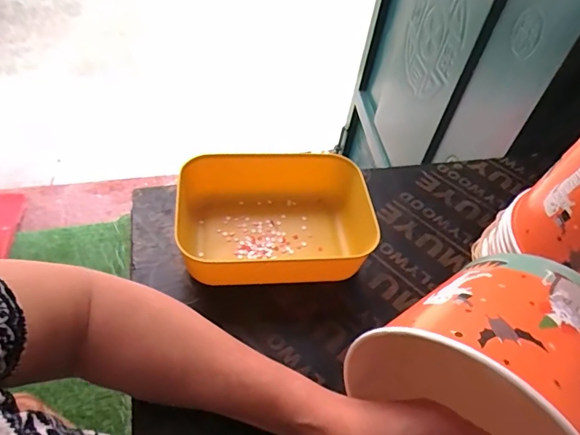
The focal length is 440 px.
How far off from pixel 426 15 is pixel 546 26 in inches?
14.49

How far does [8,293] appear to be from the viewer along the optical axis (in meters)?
0.27

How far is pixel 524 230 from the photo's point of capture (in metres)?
0.41

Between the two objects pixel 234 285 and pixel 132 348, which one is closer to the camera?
pixel 132 348

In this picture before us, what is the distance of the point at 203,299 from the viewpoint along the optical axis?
0.42 metres

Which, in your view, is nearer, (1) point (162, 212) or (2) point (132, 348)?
(2) point (132, 348)

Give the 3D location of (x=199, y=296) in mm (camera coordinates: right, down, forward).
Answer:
(-87, 76, 419)

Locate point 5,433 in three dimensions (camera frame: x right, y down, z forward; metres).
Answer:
(-0.139, 0.105, 0.209)

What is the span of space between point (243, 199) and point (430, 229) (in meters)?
0.21

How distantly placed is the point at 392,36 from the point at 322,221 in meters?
0.84

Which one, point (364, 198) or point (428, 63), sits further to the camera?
point (428, 63)

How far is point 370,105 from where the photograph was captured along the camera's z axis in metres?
1.30

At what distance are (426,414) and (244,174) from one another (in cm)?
29.4

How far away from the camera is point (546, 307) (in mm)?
285

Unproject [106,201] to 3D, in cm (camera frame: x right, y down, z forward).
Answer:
(-68.7, -6.1, 162.1)

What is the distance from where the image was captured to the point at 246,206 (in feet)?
1.65

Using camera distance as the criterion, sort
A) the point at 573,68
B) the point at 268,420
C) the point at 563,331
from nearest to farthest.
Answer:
the point at 563,331 → the point at 268,420 → the point at 573,68

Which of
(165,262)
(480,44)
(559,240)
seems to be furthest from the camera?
(480,44)

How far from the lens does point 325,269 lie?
0.42 m

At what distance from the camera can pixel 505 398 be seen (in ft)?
1.00

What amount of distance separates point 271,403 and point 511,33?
0.65 meters

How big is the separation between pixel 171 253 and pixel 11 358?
20.5 cm

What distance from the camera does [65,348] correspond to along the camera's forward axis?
0.31m
